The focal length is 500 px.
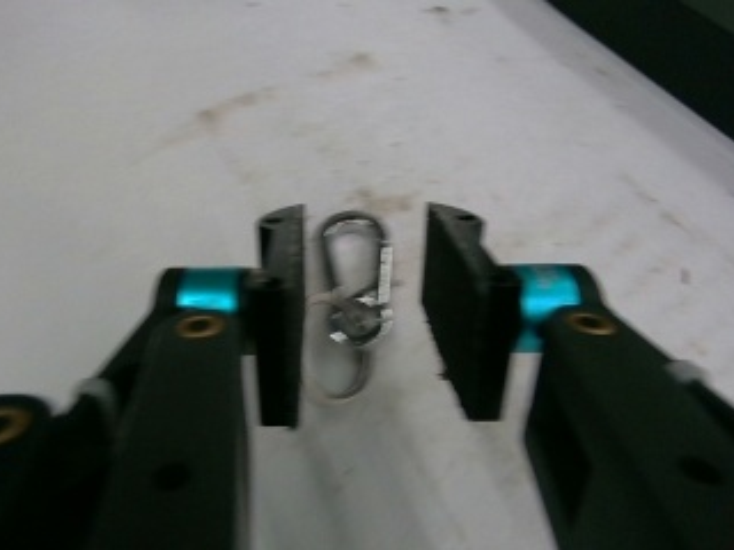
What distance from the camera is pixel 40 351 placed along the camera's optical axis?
0.438 feet

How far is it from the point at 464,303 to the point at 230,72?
0.510 feet

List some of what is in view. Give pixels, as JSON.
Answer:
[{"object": "carabiner keyring", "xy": [352, 303]}]

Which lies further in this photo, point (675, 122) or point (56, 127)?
point (675, 122)

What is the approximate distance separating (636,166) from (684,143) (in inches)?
0.95

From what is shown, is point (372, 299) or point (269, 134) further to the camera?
point (269, 134)

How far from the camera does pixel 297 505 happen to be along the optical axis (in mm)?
120

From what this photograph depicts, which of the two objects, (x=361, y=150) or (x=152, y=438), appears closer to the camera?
(x=152, y=438)

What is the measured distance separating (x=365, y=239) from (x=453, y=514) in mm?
82

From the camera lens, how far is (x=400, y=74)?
0.668ft

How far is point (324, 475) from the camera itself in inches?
4.88

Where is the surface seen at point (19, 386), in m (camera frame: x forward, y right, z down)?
(0.128, -0.095, 0.031)

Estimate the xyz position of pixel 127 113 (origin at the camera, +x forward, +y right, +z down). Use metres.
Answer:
(0.183, -0.092, -0.062)

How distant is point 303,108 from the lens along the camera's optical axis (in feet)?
0.626

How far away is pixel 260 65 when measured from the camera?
20.2cm

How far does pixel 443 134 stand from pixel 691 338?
0.103m

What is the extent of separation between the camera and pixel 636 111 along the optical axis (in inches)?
7.90

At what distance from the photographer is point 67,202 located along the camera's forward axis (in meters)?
0.160
